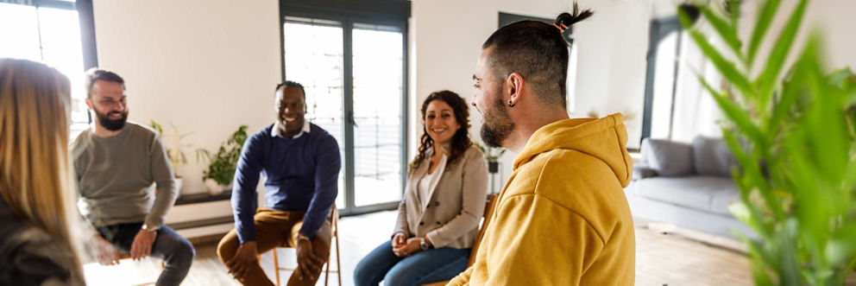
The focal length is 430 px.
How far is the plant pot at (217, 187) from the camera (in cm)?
357.8
